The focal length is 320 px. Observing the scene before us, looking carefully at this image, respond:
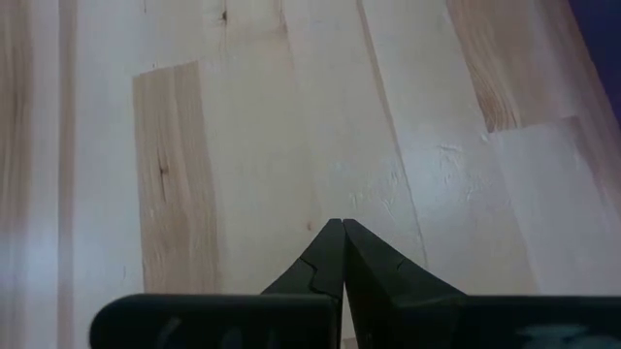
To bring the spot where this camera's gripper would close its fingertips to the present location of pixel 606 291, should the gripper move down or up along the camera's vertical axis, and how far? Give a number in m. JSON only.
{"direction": "down", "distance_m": 0.030}

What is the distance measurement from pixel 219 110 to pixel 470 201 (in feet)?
0.43

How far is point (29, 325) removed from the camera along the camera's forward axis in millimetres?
150

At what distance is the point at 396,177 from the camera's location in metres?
0.15

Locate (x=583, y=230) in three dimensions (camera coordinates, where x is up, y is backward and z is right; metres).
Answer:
(-0.024, -0.139, 0.122)

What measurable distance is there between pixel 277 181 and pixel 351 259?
0.257ft

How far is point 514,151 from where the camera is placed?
14.9 centimetres

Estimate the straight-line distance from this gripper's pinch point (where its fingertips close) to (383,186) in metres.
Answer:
0.05

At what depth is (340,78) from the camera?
16.4cm

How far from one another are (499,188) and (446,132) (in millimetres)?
36

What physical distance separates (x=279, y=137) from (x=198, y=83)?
56 millimetres

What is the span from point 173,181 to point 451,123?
14.3 centimetres

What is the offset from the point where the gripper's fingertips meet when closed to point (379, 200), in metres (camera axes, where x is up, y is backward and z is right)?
(0.007, -0.040, 0.022)

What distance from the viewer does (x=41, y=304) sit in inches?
5.97

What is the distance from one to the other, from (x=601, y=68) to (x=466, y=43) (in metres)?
0.06

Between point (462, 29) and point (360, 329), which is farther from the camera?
point (462, 29)

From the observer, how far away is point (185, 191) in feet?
0.52

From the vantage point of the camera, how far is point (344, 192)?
0.15 metres

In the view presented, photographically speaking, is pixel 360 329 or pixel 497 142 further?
pixel 497 142

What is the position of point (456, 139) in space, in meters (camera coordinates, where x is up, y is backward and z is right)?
(0.018, -0.152, 0.071)

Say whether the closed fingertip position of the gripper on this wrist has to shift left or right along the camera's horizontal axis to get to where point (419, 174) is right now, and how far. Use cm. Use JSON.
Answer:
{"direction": "right", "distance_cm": 4.1}

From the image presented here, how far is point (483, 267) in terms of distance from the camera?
139 mm

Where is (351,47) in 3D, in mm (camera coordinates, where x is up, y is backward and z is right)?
(70, -168, 22)

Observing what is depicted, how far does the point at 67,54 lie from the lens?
0.18 meters
